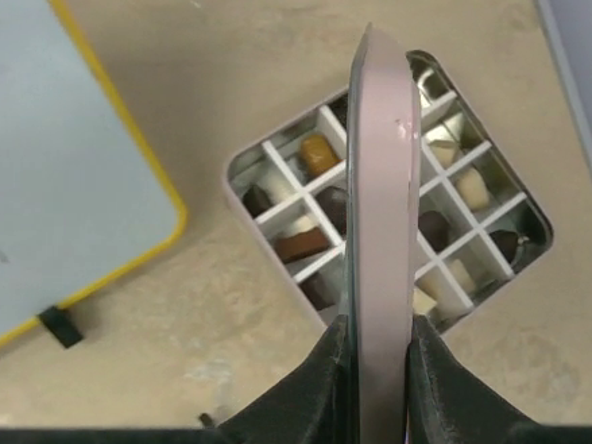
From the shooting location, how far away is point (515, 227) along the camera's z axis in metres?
0.43

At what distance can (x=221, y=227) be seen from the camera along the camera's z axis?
0.45 meters

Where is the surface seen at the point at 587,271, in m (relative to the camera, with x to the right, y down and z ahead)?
(0.246, 0.041, 0.463)

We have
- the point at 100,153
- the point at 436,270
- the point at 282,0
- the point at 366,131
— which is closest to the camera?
the point at 366,131

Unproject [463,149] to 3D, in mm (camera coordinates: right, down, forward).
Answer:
(131, -57, 448)

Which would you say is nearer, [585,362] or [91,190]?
[91,190]

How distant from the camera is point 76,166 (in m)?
0.36

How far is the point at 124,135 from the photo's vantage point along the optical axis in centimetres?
36.2

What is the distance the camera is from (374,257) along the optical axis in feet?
0.36

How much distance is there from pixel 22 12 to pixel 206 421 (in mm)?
271

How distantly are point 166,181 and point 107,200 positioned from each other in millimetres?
37

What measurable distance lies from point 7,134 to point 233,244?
0.17 meters

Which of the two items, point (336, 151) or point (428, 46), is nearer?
point (336, 151)

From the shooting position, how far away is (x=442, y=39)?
1.627 feet

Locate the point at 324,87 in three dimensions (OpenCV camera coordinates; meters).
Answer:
(0.024, -0.107, 0.479)

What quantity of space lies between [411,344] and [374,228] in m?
0.03

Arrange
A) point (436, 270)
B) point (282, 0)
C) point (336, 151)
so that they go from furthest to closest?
point (282, 0)
point (336, 151)
point (436, 270)

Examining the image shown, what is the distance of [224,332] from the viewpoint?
1.416 ft

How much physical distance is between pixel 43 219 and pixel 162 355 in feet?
0.41

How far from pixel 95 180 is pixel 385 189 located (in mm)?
292

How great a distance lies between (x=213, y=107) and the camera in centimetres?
46.7

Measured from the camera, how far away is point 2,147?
0.34 meters
